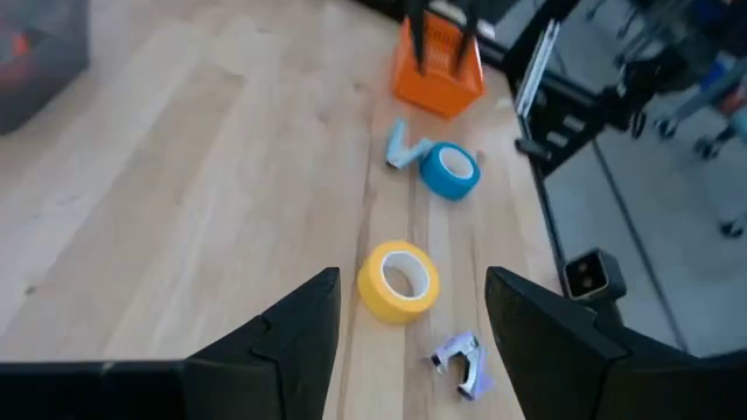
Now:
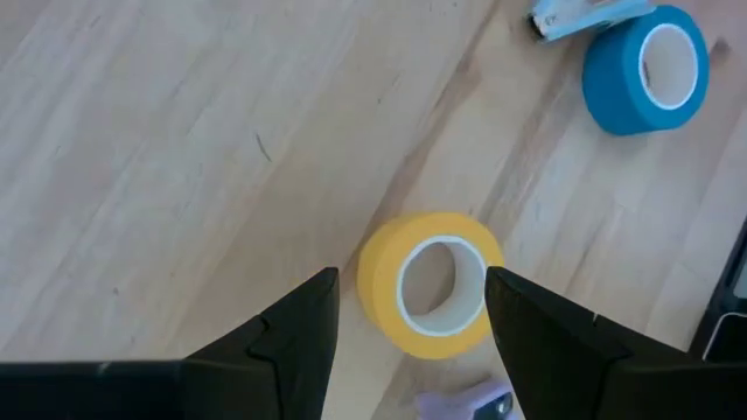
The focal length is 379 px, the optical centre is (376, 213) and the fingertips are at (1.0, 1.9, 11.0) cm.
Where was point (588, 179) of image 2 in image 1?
[453, 222]
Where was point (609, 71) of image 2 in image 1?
[433, 172]
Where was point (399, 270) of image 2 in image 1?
[380, 269]
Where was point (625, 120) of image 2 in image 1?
[452, 189]
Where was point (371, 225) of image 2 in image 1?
[356, 265]
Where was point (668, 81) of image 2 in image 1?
[460, 168]
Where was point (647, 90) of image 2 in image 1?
[452, 173]
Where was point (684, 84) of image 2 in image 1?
[468, 168]
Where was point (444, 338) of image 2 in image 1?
[418, 300]
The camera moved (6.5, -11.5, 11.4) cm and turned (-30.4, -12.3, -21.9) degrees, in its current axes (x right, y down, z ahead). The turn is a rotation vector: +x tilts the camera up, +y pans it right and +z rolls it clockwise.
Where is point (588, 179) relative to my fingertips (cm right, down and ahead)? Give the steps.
In image 1: (453, 222)
Lens distortion: small
Without the rotation = (453, 222) rotated by (30.4, 12.3, 21.9) degrees = (591, 55)
Parallax in y = 55 - 179 = -124 px
Pixels from centre = 55 - 213 = -158 px
Depth = (focal length × move down - pixels from centre × move ahead) / parallax = (379 × (-11.5) - (-158) × 11.4) / (-124) = (-4358.5 - (-1801.2)) / (-124) = -2557.3 / (-124) = 20.6 cm
Right of the camera = (x - centre x) × depth / focal length = (588 - 376) × 20.6 / 379 = 11.5 cm
Down from the camera = (y - centre y) × depth / focal length = (179 - 213) × 20.6 / 379 = -1.8 cm
Offset = (right, down, depth) - fingertips = (11.5, -1.8, 20.6) - (1.0, 1.9, 11.0) = (10.5, -3.7, 9.6) cm
Is that point where the fingertips would close? no
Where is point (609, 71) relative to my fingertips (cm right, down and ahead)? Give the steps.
In image 1: (433, 172)
Lens distortion: small
Without the rotation = (433, 172) rotated by (30.4, 12.3, 21.9) degrees = (604, -21)
Parallax in y = -21 - 71 = -92 px
Pixels from centre = -21 - 213 = -234 px
Depth = (focal length × move down - pixels from centre × move ahead) / parallax = (379 × (-11.5) - (-234) × 11.4) / (-92) = (-4358.5 - (-2667.6)) / (-92) = -1690.9 / (-92) = 18.4 cm
Right of the camera ≈ 11.5 cm
Down from the camera ≈ -7.0 cm
Offset = (right, down, depth) - fingertips = (11.5, -7.0, 18.4) - (1.0, 1.9, 11.0) = (10.5, -8.9, 7.4) cm
Is that point where the fingertips would close? no
